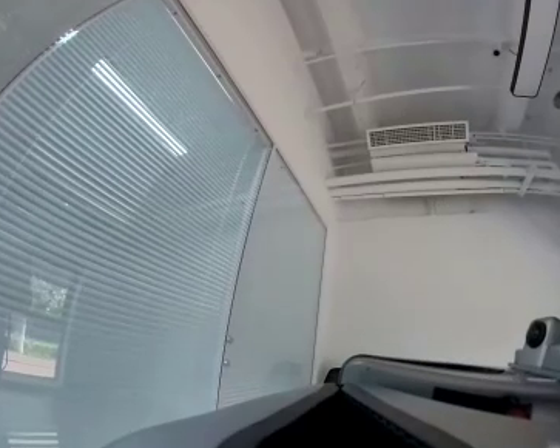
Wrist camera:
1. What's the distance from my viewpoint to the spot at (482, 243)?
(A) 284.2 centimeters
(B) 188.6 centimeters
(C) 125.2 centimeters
(B)
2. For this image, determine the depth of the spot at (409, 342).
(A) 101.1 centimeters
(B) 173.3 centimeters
(B)
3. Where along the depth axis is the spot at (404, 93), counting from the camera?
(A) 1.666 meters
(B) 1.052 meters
(A)
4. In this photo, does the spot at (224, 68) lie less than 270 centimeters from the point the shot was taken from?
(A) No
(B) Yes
(B)
